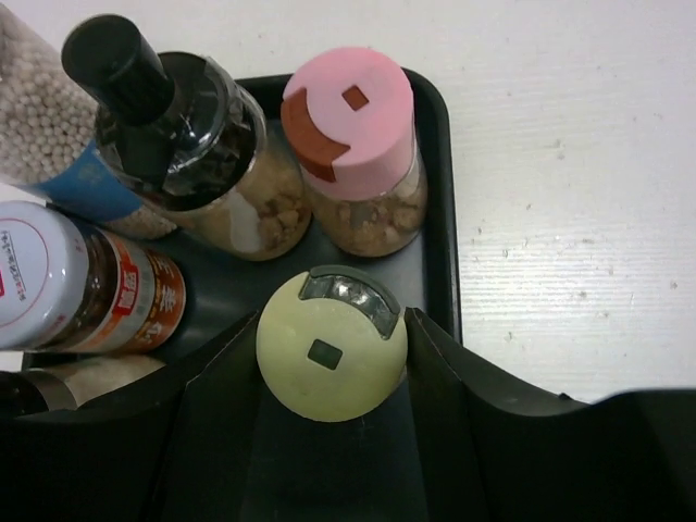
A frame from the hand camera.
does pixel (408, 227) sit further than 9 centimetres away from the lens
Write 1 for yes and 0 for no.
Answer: 1
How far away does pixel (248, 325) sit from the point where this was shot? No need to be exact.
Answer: 12 centimetres
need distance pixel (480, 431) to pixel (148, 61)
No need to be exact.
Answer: 14 centimetres
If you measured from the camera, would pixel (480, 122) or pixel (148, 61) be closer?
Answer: pixel (148, 61)
